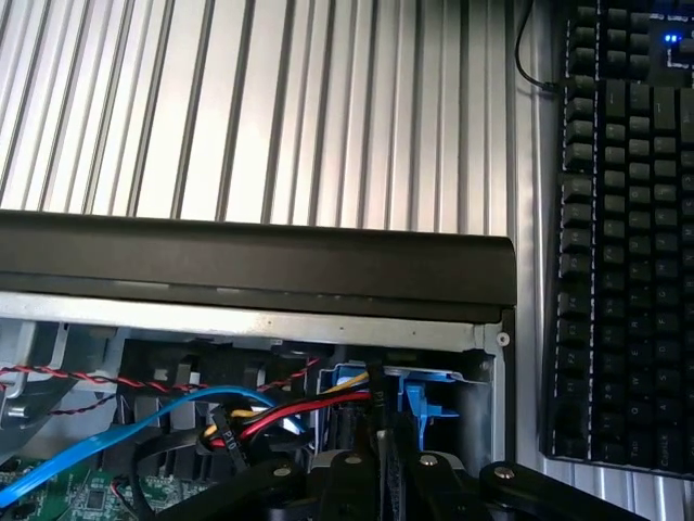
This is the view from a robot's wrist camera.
<question>Looking at this photo, what's the depth of the keyboard at (x=624, y=217)? Round it. Spell it out.</question>
<answer>Thirty-one centimetres.</answer>
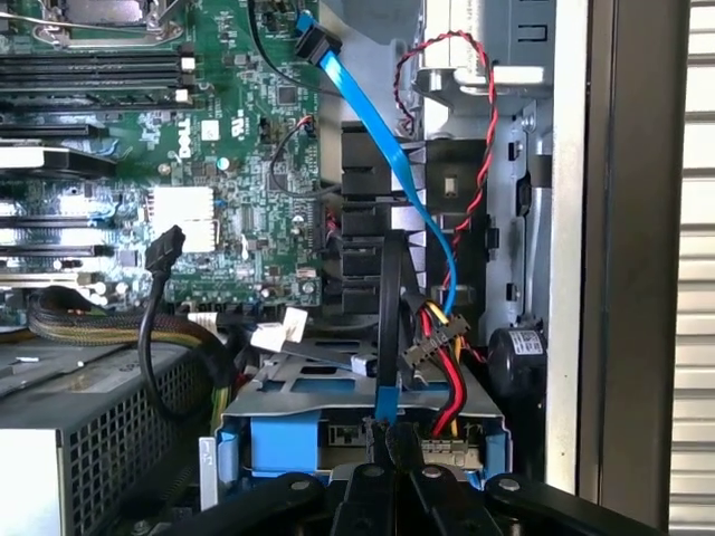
<question>Looking at this photo, what's the depth of the green motherboard at (x=169, y=156)? Round it. Spell it out.</question>
<answer>Thirty centimetres.</answer>
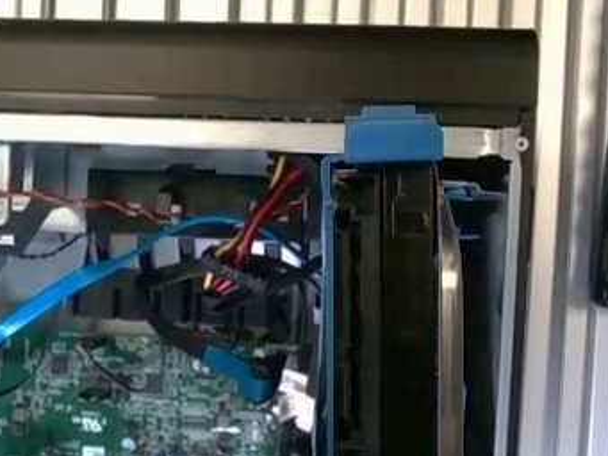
<question>Looking at this photo, what's the depth of point (x=418, y=268)? Round it. Spell it out.</question>
<answer>Twelve centimetres.</answer>
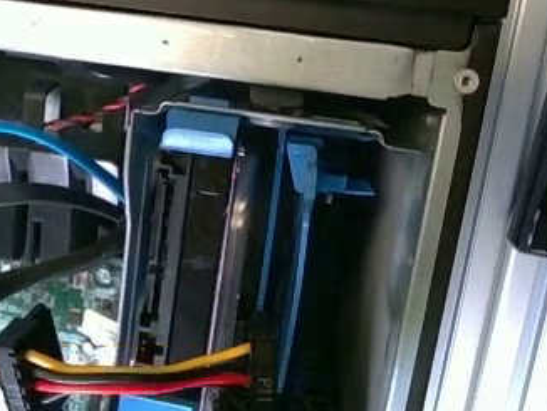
<question>Looking at this photo, what's the depth of point (x=391, y=49)? Round it. Spell it out.</question>
<answer>Thirteen centimetres.</answer>
